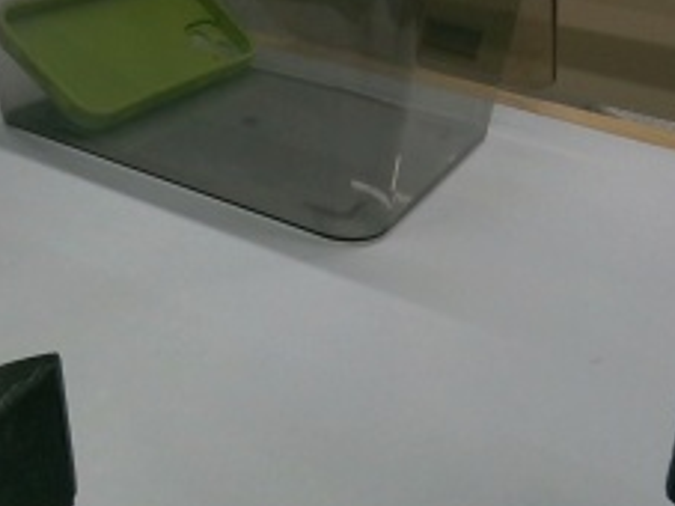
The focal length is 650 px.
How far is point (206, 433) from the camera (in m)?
0.183
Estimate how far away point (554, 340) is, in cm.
22.6
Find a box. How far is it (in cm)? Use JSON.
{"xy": [289, 93], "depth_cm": 23.6}
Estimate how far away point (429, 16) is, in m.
0.223
